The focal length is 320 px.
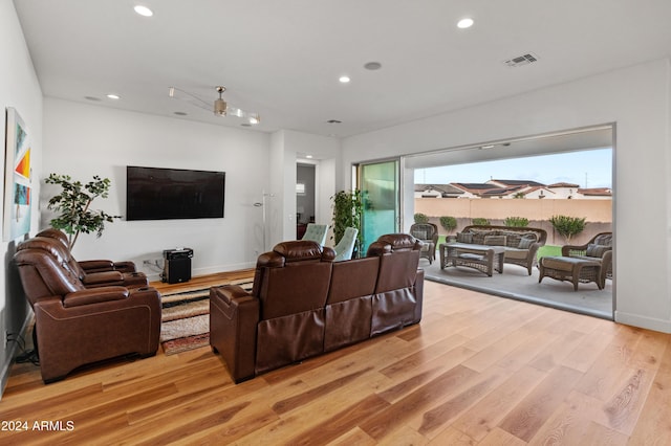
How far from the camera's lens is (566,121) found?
4.01m

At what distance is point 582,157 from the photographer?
6.87m

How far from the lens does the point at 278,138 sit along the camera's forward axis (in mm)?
6668

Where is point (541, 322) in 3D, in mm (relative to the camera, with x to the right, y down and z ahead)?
(2312, 1123, 3641)

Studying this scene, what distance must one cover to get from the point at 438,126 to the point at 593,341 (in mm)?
3659

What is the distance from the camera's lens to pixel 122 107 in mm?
5125

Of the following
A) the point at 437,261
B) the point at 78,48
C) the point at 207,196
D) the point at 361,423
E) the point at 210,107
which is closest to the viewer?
the point at 361,423

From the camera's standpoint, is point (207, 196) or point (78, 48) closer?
point (78, 48)

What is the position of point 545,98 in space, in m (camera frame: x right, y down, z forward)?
(2.72, -1.60, 4.19)

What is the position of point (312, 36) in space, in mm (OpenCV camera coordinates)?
(-208, -1727, 2994)

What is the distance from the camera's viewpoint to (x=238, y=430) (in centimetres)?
186

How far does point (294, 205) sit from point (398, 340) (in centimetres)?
411

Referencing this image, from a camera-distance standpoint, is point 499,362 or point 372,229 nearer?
point 499,362

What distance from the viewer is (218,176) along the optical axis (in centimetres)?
619

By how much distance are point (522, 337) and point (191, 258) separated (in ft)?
16.4

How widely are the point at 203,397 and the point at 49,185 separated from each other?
4.49 metres

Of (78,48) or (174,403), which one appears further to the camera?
(78,48)

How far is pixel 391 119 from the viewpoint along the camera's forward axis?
228 inches

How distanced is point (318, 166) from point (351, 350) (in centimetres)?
557

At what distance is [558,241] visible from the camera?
26.2 feet

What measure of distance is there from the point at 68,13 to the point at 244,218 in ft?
14.1

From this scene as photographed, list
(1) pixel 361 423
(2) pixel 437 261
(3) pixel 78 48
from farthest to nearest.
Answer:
(2) pixel 437 261 > (3) pixel 78 48 > (1) pixel 361 423

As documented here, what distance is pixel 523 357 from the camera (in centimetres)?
280
